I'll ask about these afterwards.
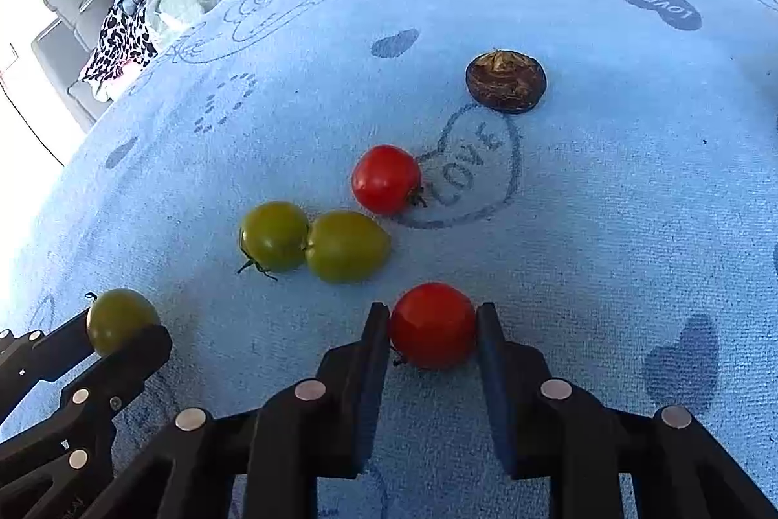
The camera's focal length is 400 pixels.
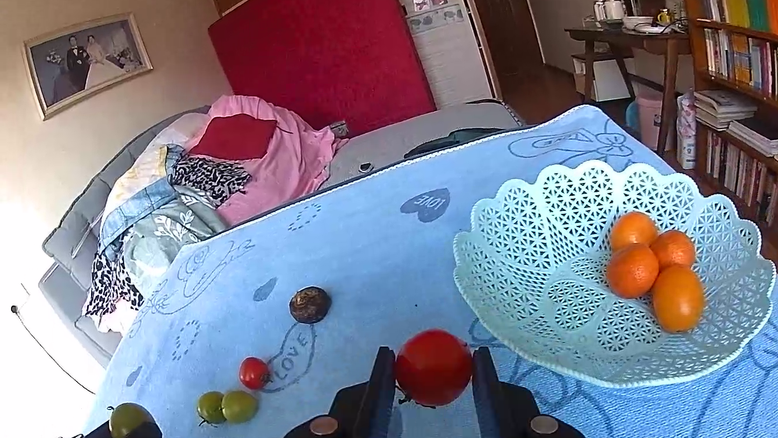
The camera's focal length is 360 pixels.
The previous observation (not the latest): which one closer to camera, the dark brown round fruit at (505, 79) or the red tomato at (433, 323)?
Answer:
The red tomato
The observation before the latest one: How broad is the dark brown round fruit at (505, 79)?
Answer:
Approximately 4.2 cm
